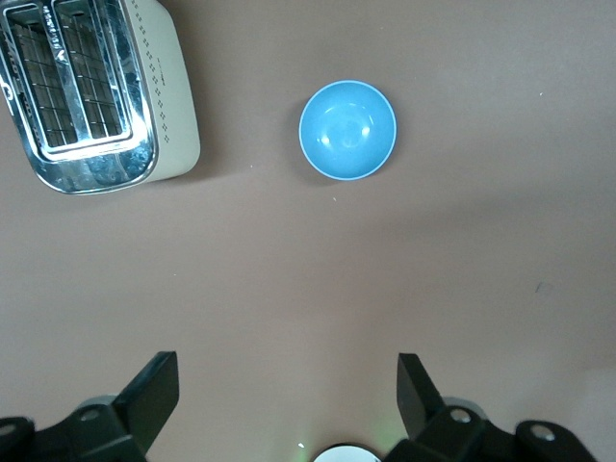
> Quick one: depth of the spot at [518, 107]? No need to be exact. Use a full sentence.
The spot at [518, 107] has a depth from the camera of 22 in.
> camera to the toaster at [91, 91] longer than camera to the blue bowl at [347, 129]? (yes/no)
no
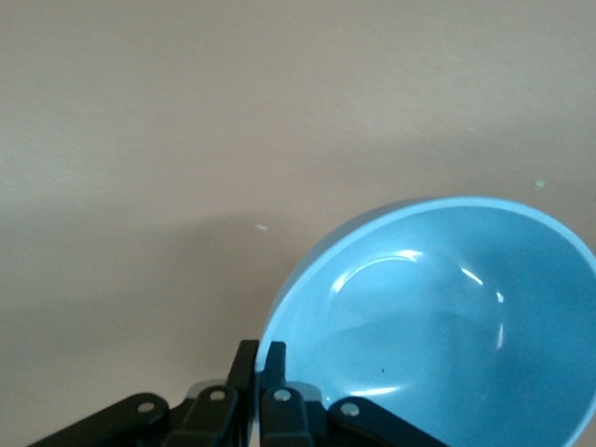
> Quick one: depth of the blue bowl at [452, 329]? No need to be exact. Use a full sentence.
The blue bowl at [452, 329] has a depth from the camera of 7 in.
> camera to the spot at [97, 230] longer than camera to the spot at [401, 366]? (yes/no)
yes
